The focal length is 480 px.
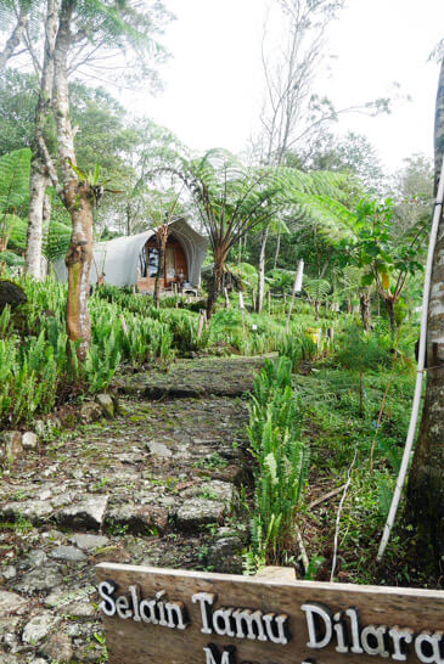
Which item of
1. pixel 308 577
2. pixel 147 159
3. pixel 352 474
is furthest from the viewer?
pixel 147 159

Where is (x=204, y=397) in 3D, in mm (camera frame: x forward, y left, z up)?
(4340, 155, -594)

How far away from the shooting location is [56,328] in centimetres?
397

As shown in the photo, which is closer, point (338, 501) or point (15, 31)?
point (338, 501)

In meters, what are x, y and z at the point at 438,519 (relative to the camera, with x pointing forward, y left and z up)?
(1.52, -0.70, -0.61)

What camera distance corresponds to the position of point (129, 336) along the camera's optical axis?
17.0 ft

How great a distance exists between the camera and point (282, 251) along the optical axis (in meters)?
23.1

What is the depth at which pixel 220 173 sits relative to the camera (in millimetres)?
8215

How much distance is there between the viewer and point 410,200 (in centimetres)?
520

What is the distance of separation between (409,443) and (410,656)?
0.82m

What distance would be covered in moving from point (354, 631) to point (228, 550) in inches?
47.1

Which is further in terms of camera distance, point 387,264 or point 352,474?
point 387,264

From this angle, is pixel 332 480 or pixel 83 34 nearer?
pixel 332 480

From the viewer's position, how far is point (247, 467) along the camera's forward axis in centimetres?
279

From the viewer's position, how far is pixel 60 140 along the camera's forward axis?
4.22m

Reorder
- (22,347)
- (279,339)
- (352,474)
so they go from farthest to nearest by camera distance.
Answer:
1. (279,339)
2. (22,347)
3. (352,474)

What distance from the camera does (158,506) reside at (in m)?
2.33

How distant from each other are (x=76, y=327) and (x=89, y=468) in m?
1.50

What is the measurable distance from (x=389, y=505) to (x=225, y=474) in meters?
1.10

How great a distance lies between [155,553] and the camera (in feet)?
6.56

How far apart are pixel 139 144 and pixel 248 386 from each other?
19.0 meters

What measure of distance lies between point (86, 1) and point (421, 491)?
462 cm

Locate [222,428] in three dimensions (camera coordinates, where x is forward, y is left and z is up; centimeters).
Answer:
(345, 0, -70)
